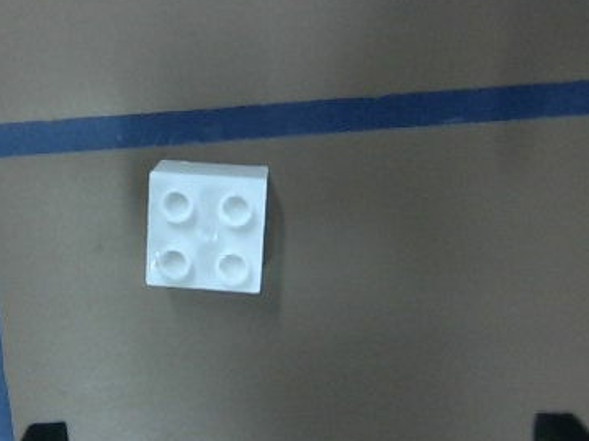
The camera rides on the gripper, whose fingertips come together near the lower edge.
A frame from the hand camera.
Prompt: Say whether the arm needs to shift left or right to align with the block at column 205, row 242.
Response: left

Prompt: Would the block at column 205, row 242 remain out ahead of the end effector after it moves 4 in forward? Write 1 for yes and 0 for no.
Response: 0

